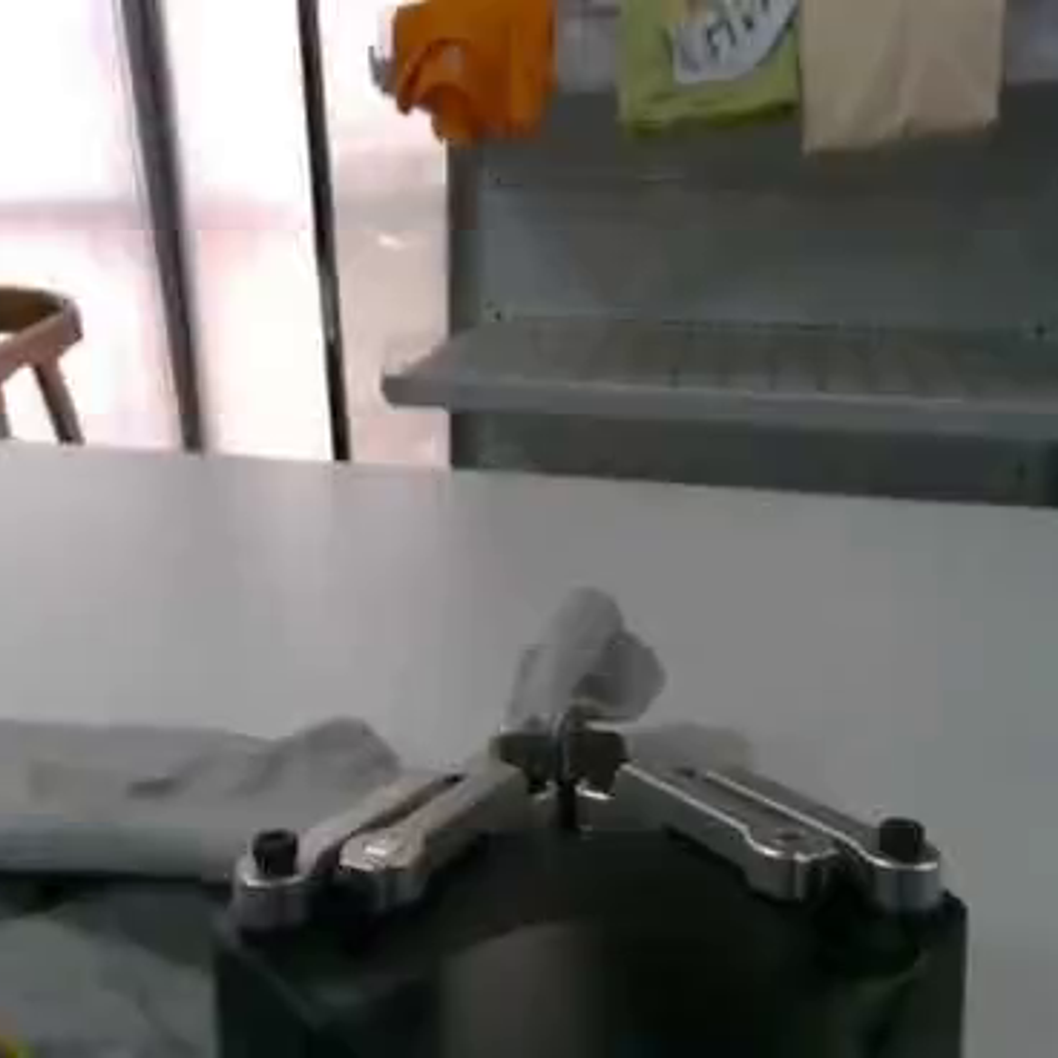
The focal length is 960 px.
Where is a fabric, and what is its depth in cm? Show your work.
Location: (904, 56)
Edge pixels: (803, 76), (1001, 76)
Apparent size = 1001 - 803 = 198 px
Physical size: about 19.1 cm
Depth = focal length * physical size / apparent size = 960 * 19.1 / 198 = 92.6 cm
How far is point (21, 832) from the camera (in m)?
0.275
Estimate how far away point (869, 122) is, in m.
0.963
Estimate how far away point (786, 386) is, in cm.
111.1
